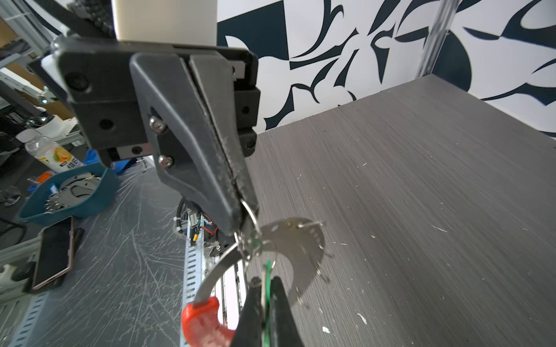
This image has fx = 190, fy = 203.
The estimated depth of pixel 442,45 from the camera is 62 centimetres.
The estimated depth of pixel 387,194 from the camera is 42 centimetres.
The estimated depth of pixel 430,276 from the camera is 32 centimetres.
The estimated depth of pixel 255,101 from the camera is 14 centimetres.
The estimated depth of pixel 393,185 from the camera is 43 centimetres.
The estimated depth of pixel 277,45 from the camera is 55 centimetres.
